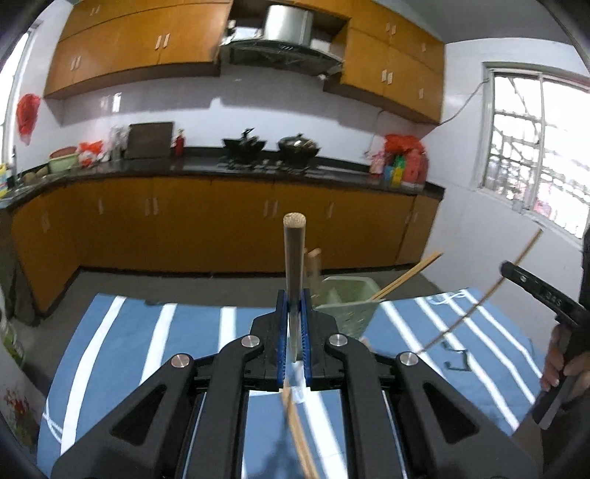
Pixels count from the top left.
Prompt: Distance of pixel (423, 206) from the lens?
Response: Approximately 6 ft.

Prompt: Distance of pixel (280, 62) from the lens?
Response: Approximately 4 ft.

Prompt: Distance of pixel (372, 202) from the lens?
Response: Approximately 5 ft.

Prompt: Distance of pixel (148, 227) from the lens?
Response: Approximately 4 ft.

Prompt: Distance of pixel (457, 163) from the lens?
Response: Approximately 5 ft.

Prompt: Distance of pixel (413, 195) from the lens?
Response: Approximately 6 ft.

Prompt: Between pixel (148, 227) and pixel (457, 163), what's the distance?
Response: About 8 ft apart.

Prompt: Any idea how far pixel (280, 62) is from pixel (423, 206)?
Response: Around 6 ft, point to point.

